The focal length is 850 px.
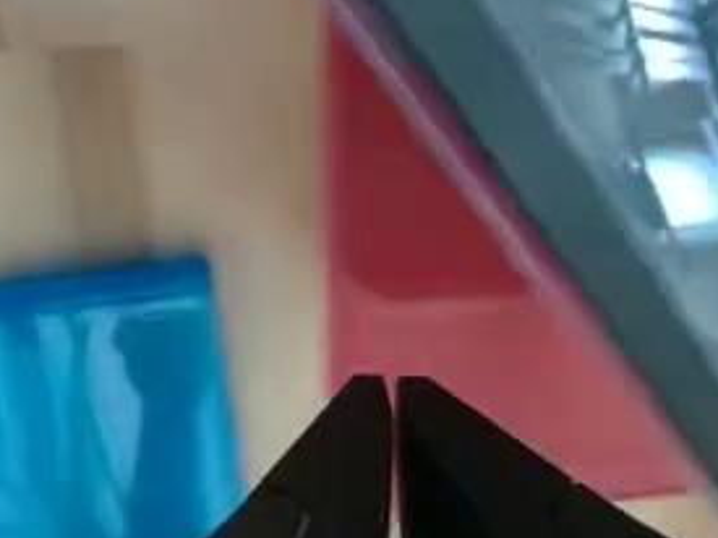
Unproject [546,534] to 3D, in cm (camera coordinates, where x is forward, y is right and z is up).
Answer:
(6.7, 1.5, -2.1)

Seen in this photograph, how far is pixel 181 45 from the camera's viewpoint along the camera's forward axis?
188 mm

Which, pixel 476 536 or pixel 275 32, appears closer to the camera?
pixel 476 536

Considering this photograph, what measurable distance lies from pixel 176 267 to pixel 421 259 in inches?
2.45

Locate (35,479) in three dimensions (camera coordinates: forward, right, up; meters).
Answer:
(0.219, -0.085, -0.055)

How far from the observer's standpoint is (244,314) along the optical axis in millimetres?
220

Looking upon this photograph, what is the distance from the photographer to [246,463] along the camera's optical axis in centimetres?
24.1

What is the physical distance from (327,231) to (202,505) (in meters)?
0.085

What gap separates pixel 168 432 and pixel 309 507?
0.522 ft

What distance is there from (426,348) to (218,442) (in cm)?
6.1

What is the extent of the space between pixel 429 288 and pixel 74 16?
108 mm

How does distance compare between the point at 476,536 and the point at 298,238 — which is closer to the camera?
the point at 476,536

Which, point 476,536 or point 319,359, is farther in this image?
point 319,359

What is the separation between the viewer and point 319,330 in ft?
0.739

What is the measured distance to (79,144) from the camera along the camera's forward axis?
0.193m

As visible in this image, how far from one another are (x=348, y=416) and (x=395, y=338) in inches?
5.26

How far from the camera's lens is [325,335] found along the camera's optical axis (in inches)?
8.91

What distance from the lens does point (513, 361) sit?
0.229 meters

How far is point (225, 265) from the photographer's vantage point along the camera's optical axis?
21.3cm

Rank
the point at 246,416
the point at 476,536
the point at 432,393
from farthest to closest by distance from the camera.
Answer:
the point at 246,416
the point at 432,393
the point at 476,536

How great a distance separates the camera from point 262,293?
21.8 cm

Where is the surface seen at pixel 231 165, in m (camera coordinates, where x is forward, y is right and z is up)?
(0.202, -0.031, 0.024)

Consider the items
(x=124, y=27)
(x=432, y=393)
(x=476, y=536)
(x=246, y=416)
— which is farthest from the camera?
(x=246, y=416)
